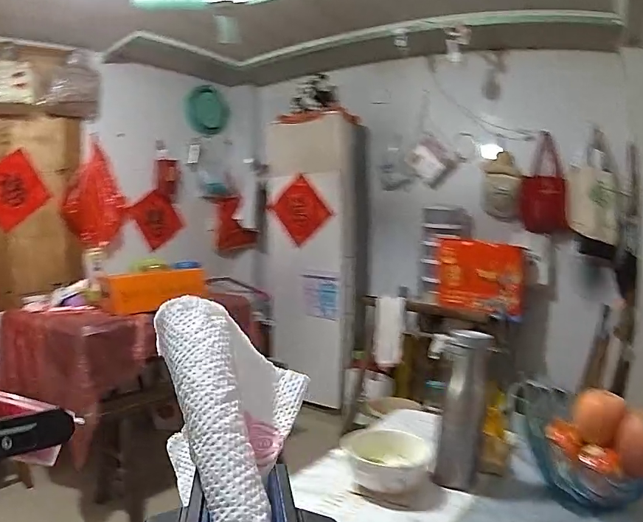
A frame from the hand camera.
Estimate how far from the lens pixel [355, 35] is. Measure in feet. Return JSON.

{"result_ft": 7.6}

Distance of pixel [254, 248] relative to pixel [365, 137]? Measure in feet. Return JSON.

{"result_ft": 3.5}

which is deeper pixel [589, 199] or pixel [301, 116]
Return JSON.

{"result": "pixel [301, 116]"}

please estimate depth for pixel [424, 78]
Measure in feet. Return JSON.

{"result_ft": 8.4}

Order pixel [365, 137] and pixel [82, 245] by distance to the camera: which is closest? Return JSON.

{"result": "pixel [82, 245]"}

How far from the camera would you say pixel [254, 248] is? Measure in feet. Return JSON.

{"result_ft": 10.2}

